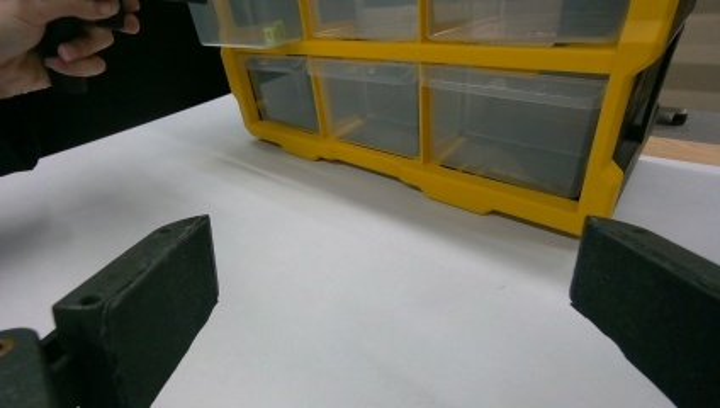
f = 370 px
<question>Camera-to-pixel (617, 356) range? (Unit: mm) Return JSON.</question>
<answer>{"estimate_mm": 172}</answer>
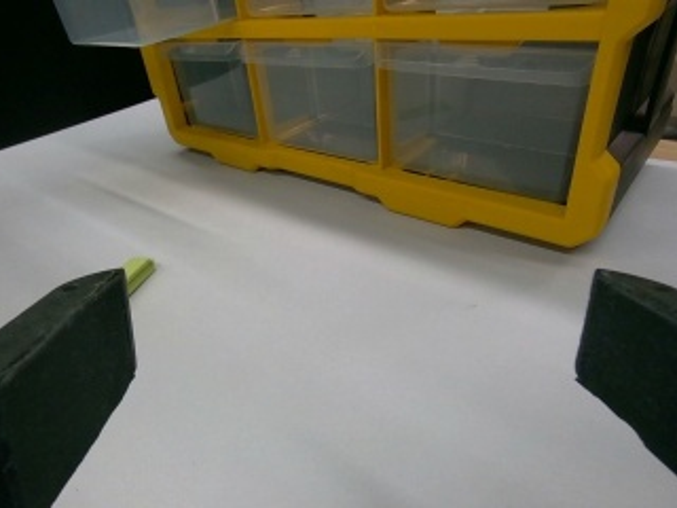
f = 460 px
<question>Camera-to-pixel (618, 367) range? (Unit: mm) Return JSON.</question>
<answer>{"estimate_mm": 87}</answer>
